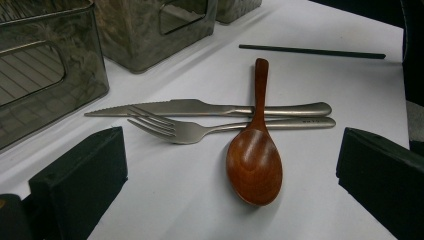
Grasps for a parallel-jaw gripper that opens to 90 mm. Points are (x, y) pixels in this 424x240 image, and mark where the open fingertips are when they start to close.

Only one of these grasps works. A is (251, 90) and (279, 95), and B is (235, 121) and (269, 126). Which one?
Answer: B

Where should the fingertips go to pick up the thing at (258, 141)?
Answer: [[209, 107], [273, 119]]

